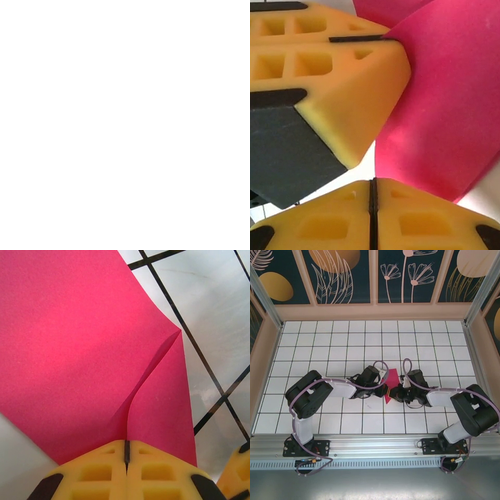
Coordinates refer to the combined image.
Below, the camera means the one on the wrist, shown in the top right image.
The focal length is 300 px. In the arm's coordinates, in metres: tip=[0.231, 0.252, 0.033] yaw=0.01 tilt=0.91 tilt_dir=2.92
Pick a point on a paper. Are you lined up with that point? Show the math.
Paper: at (488, 51)
Spot straight below the gripper: (423, 169)
Error right in the picture ≈ 0.021 m
Error up in the picture ≈ 0.045 m
Picture right, in the arm's axes = (cos(yaw), sin(yaw)) = (cos(0.01), sin(0.01)) = (1.000, 0.010)
Picture up, in the arm's axes = (-sin(yaw), cos(yaw)) = (-0.010, 1.000)
Move = error right * picture right + error up * picture up = 0.021 * (1.000, 0.010) + 0.045 * (-0.010, 1.000) = (0.021, 0.045) m
New position = tip + move = (0.231, 0.252) + (0.021, 0.045) = (0.252, 0.297) m
Length of the move = sqrt(0.021^2 + 0.045^2) = 0.050 m
Lined up (within 0.02 m)? 0.050 >= 0.02, so no
